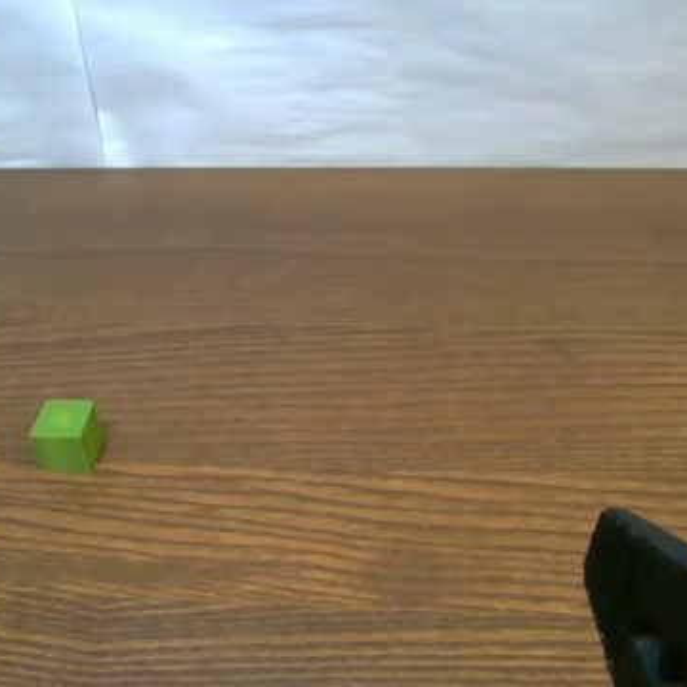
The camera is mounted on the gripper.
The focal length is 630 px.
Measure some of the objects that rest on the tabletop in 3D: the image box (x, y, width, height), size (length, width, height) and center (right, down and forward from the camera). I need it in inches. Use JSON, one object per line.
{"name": "green cube", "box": [31, 399, 72, 74], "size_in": [1.2, 1.0, 0.9], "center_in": [-5.6, 2.0, 12.4]}

